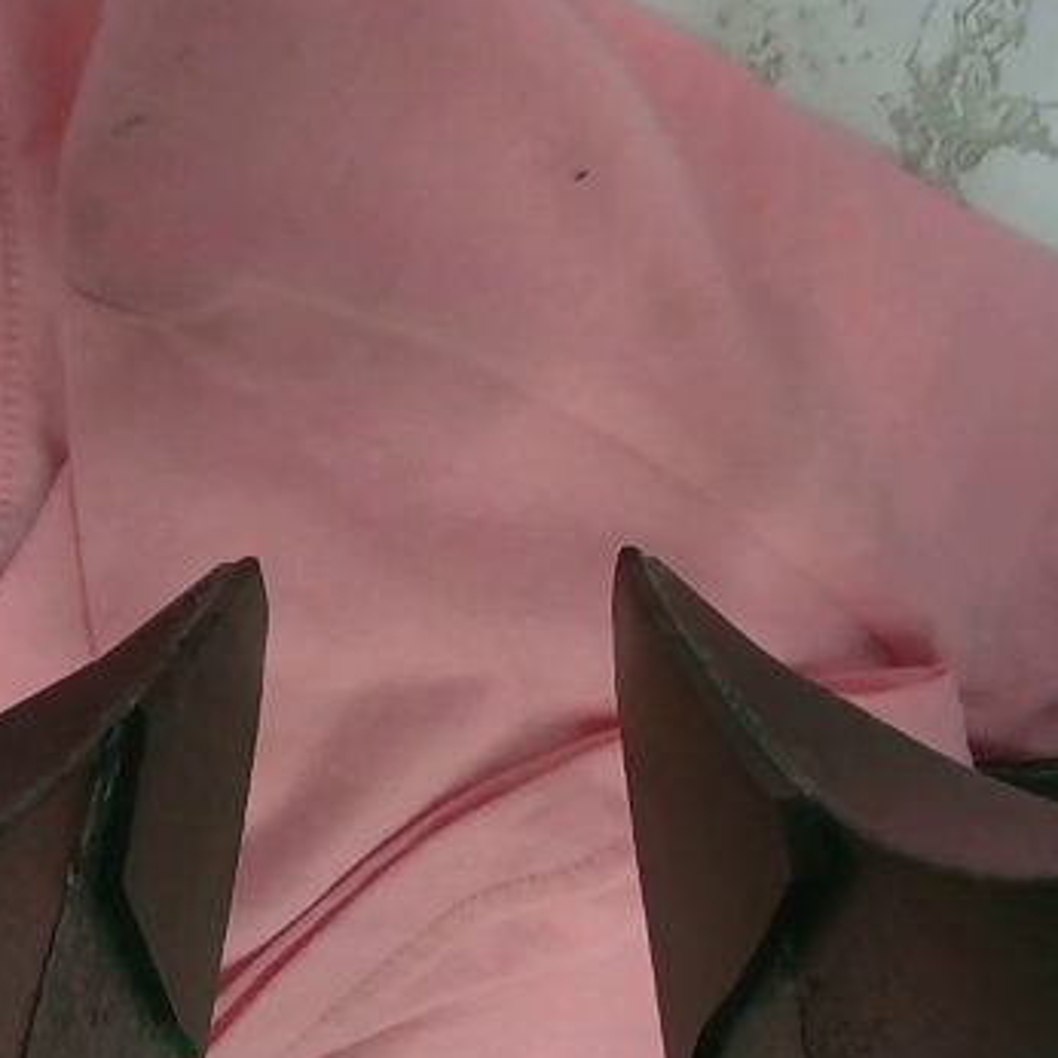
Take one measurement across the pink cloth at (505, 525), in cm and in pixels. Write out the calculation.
Actual span ≈ 17.0 cm
Opposite edges: (217, 1023), (759, 89)
Span in pixels = √((759 - 217)² + (1023 - 89)²) = 1080 px
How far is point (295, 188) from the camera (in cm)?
15.8
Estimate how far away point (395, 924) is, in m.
0.20
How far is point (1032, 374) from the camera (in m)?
0.21
